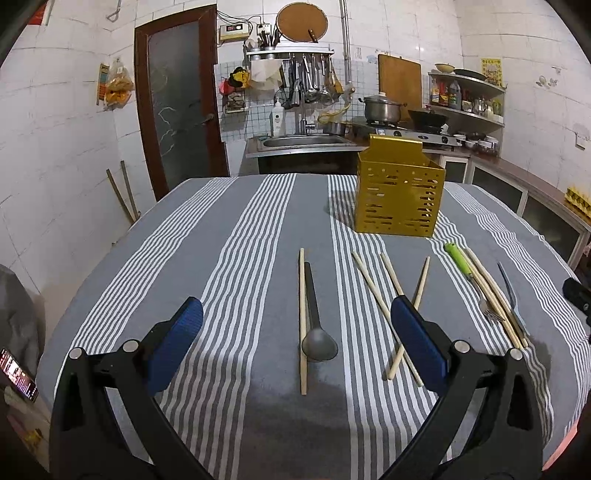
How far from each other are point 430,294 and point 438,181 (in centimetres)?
19.0

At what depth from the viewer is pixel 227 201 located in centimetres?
52.8

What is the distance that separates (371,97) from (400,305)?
1.483 metres

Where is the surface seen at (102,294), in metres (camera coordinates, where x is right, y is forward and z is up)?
(-0.312, 0.263, -0.095)

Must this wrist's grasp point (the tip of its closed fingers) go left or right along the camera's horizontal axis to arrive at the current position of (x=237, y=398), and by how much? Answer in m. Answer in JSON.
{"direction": "left", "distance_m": 0.052}

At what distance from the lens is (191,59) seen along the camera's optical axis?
112.1 centimetres

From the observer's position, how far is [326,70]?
1.288 meters

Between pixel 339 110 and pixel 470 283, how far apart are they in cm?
156.4

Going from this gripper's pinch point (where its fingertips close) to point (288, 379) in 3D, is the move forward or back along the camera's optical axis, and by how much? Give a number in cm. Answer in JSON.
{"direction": "forward", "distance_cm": 5.4}

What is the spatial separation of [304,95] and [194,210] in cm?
121.8

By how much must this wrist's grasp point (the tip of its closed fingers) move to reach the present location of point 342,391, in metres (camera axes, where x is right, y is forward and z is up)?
(0.043, 0.038, -0.107)

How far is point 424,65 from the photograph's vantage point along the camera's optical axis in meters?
1.329

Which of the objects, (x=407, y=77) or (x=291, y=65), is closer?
(x=291, y=65)

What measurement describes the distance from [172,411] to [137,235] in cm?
37.7

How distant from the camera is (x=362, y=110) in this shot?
1.500m

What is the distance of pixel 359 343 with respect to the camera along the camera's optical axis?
0.703 feet

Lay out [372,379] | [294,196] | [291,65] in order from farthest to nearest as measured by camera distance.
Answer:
[291,65]
[294,196]
[372,379]

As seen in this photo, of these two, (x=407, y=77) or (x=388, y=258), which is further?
(x=407, y=77)

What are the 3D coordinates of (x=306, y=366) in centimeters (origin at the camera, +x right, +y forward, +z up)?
(1.1, 19.4, -12.6)

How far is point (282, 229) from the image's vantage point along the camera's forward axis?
0.415 m

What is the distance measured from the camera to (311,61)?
122.1 cm

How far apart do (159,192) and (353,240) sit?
5.737 feet

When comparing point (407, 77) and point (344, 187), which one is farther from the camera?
point (407, 77)

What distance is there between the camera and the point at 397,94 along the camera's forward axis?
1441 mm

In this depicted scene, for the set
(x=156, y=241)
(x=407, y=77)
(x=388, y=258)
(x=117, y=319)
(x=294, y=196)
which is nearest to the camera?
(x=117, y=319)

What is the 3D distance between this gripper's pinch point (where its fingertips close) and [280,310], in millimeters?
142

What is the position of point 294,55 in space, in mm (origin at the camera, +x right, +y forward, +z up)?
(-3, 1175, 1205)
